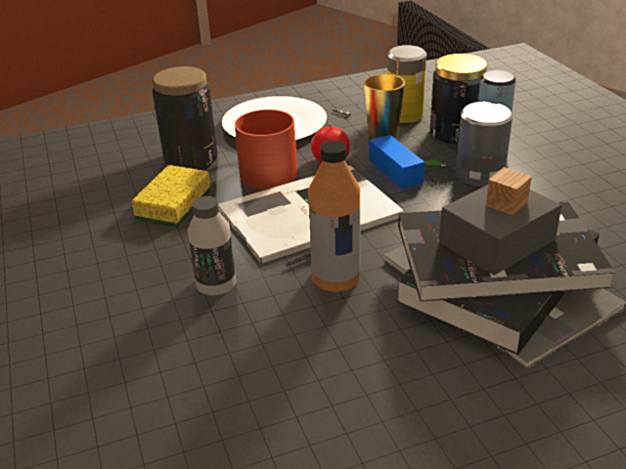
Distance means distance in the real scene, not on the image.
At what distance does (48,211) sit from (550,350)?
2.411 ft

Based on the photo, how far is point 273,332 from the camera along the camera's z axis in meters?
0.871

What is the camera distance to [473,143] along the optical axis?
108.0 centimetres

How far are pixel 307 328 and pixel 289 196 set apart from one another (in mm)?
282

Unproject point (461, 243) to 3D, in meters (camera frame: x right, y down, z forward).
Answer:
(0.172, 0.011, 0.863)

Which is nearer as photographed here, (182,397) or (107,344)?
(182,397)

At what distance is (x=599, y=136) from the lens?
1243 millimetres

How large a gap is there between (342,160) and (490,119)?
0.320 metres

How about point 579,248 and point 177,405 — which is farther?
point 579,248

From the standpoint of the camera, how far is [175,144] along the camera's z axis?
3.804 feet

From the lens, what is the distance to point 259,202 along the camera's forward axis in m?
1.089

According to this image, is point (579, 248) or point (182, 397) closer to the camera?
point (182, 397)

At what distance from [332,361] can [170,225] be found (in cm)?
35.9

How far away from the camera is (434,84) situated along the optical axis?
3.961 feet

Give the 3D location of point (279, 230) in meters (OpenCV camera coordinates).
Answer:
(-0.047, -0.006, 1.029)

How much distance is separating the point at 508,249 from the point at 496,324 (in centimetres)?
8.6

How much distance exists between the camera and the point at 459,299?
84.2cm

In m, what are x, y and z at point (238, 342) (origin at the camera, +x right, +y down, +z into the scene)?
(-0.087, 0.125, 0.859)

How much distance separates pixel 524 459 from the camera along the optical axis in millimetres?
710

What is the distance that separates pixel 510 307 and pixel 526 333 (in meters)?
0.035

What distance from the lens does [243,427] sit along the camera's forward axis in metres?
0.755
